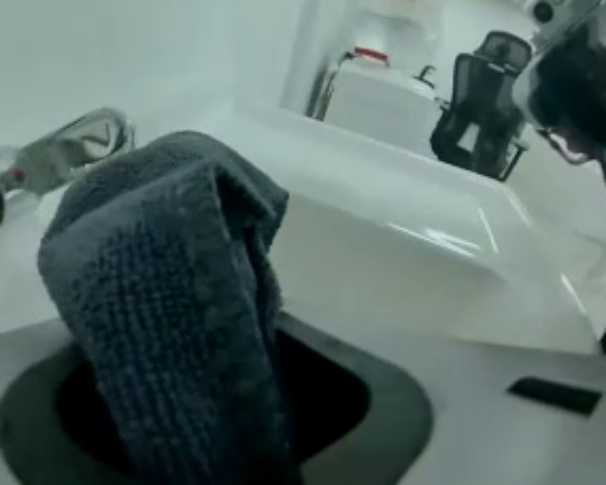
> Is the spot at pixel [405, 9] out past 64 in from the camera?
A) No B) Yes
A
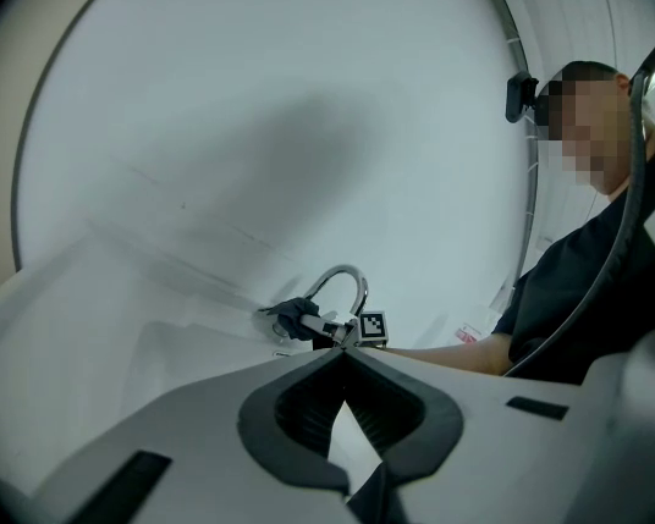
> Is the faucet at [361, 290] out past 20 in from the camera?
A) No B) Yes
A
